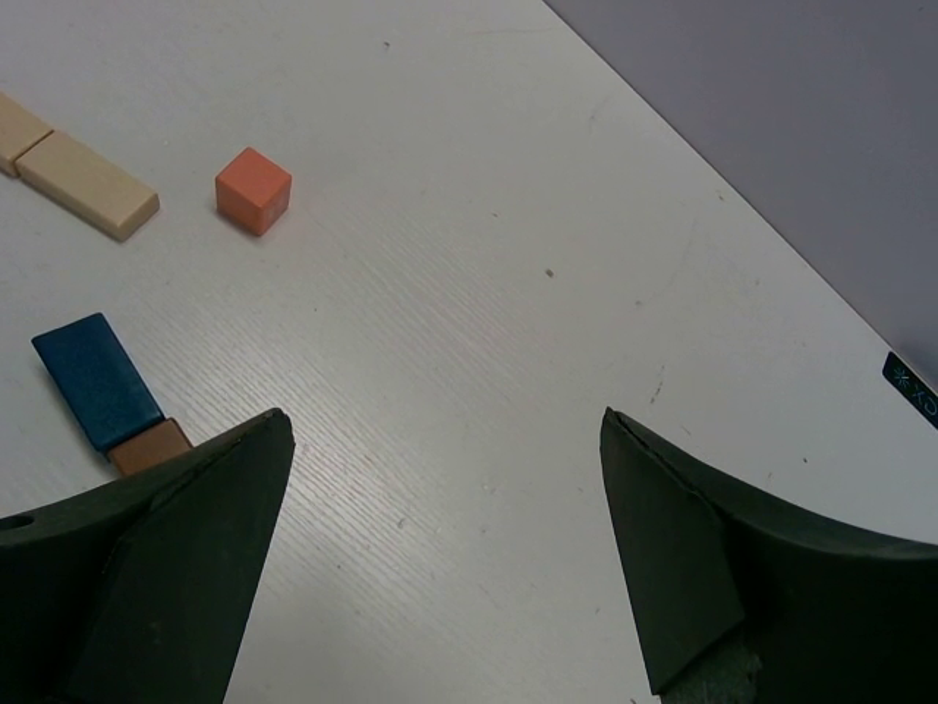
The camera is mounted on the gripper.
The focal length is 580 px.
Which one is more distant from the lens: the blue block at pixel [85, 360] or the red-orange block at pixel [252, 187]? the red-orange block
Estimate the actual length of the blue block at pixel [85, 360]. 59 mm
